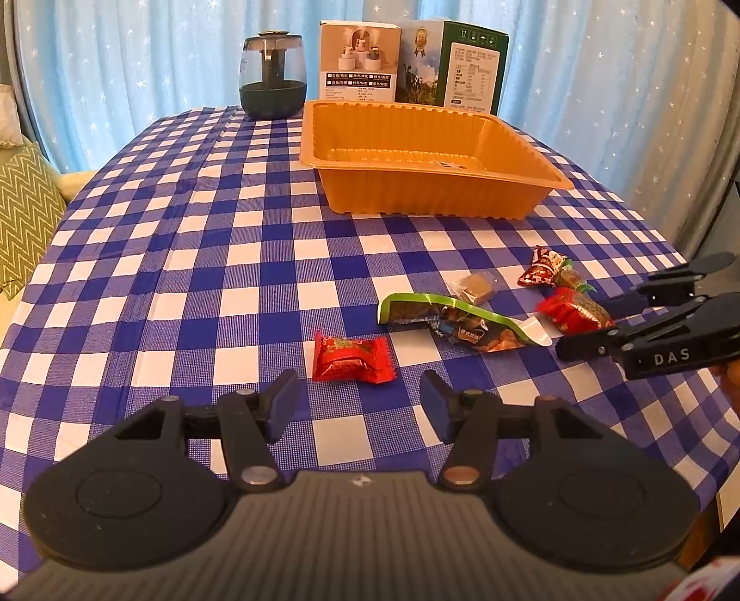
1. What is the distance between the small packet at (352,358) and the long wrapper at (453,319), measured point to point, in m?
about 0.067 metres
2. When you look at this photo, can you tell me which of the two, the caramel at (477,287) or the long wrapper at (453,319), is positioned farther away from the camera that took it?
the caramel
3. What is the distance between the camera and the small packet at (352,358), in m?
about 0.189 metres
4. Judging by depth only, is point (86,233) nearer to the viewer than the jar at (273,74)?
yes
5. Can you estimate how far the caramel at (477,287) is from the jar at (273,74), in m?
about 0.540 metres
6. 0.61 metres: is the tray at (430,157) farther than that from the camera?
no
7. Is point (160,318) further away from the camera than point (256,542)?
yes
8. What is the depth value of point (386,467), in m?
about 0.161 metres
